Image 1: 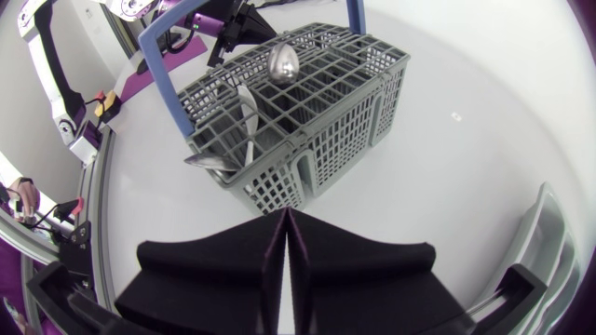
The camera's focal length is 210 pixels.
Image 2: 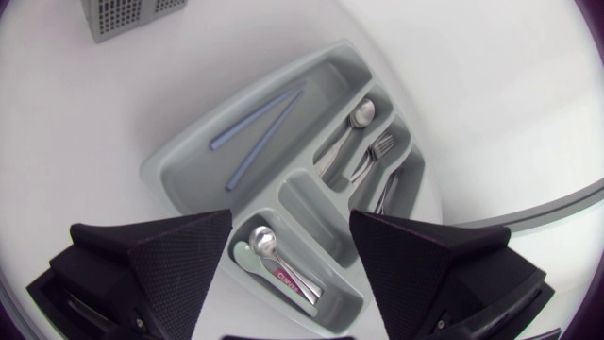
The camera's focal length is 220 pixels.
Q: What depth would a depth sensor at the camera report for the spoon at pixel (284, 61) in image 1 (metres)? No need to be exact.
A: around 0.18 metres
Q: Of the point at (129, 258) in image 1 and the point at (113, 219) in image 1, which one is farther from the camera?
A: the point at (113, 219) in image 1
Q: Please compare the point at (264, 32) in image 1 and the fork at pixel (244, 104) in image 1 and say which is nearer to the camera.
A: the fork at pixel (244, 104) in image 1
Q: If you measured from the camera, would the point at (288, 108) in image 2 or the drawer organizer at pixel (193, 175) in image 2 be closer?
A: the drawer organizer at pixel (193, 175) in image 2
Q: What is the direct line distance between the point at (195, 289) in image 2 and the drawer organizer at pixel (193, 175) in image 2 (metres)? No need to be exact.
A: around 0.13 metres
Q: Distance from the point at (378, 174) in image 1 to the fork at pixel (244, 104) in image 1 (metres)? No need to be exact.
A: around 0.17 metres
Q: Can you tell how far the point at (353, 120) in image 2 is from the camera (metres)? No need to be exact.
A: around 0.33 metres
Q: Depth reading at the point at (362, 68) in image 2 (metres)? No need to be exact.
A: around 0.33 metres
